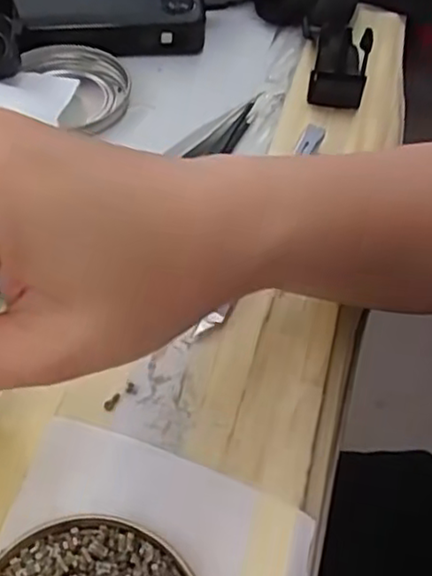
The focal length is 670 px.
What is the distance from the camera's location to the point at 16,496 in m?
0.24

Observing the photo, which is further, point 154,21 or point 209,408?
point 154,21

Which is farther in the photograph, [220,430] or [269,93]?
[269,93]

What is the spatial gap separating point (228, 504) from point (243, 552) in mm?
17

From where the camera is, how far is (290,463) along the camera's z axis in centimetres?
26.2

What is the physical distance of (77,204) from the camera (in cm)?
16.0

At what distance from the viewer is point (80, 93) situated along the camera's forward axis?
0.40 meters

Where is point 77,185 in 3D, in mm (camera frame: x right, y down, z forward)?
(-34, -25, 160)

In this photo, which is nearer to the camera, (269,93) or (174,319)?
(174,319)

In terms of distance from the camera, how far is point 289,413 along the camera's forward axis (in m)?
0.28

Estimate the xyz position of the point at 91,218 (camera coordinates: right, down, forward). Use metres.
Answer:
(-0.031, -0.017, 0.163)

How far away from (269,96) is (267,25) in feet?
0.26

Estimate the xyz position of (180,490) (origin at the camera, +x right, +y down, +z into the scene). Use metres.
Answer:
(-0.014, 0.076, 0.254)

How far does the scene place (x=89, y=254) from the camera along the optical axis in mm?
165

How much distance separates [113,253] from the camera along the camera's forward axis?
167 mm

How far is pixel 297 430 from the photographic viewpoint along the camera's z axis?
0.27 meters

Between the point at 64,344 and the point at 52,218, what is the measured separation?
0.113 ft

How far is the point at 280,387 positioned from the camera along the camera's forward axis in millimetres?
283

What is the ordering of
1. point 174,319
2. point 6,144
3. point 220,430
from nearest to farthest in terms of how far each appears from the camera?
point 6,144, point 174,319, point 220,430

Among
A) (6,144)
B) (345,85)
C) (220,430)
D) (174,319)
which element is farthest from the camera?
(345,85)

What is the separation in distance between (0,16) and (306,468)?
305 millimetres

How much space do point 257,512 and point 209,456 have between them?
27mm

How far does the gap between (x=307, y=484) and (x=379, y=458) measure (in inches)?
10.45
